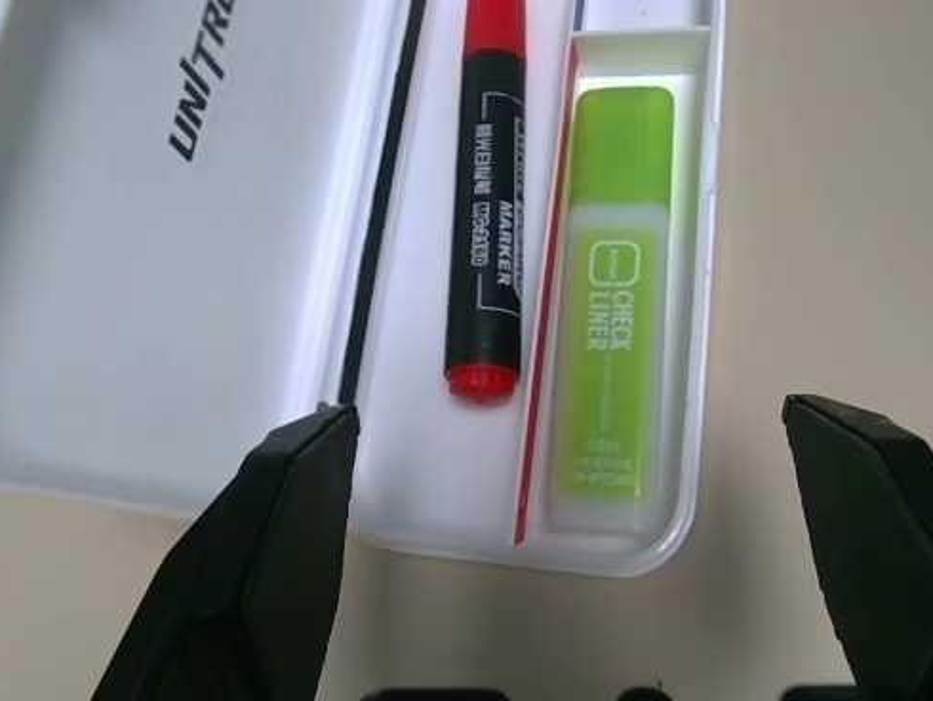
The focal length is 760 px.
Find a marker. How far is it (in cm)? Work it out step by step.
Position in the image: (488, 200)
Endpoints: (455, 183), (522, 184)
Apparent size = sqrt((522 - 455)^2 + (184 - 183)^2) = 67 px
Real size: about 1.7 cm
Distance = focal length * real size / apparent size = 760 * 1.7 / 67 = 19.3 cm
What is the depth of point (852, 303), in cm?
17.8
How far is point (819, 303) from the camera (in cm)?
18.0
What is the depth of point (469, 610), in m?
0.17
